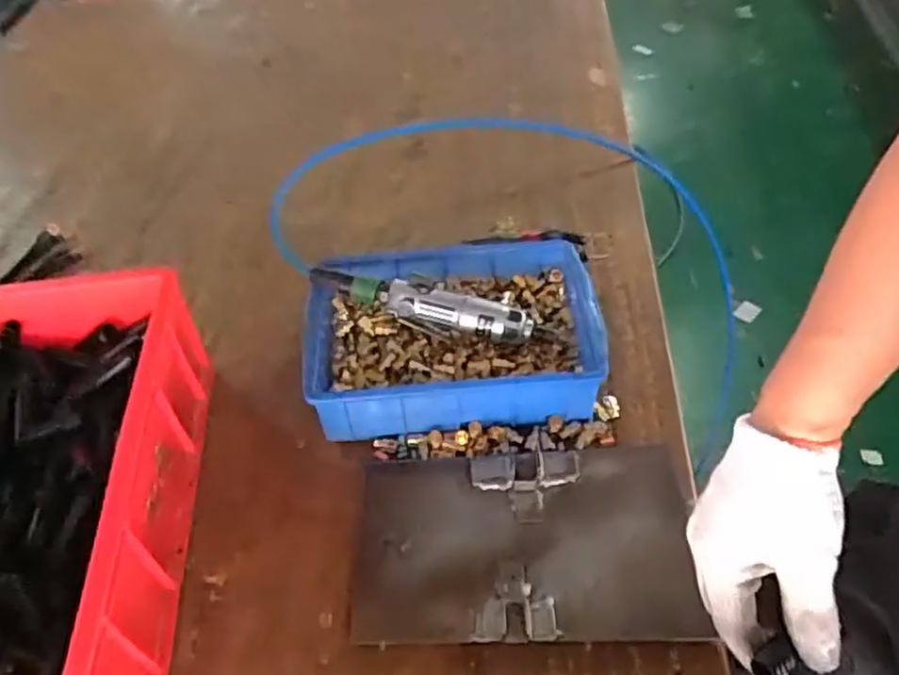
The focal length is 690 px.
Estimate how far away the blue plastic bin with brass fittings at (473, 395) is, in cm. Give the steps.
Endpoints: (301, 355), (605, 324)
Physical size ≈ 32.7 cm
Size in the image = √((605 − 301)² + (355 − 324)²) = 306 px
Distance from the camera = focal length × physical size / size in the image = 690 × 32.7 / 306 = 73.7 cm
